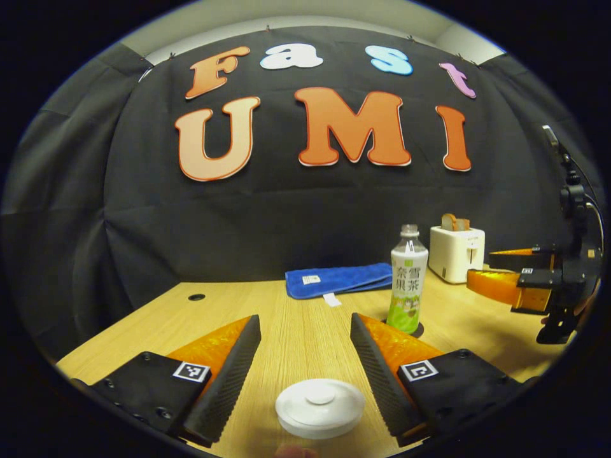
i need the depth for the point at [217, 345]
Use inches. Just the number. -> 3.6
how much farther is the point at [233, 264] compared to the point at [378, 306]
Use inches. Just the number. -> 10.0
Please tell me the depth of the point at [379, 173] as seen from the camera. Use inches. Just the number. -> 23.4
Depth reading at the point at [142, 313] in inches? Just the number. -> 15.3
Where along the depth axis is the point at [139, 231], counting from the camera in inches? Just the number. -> 22.7
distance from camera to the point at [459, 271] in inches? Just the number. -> 16.0
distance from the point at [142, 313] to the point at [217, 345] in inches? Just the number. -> 21.1
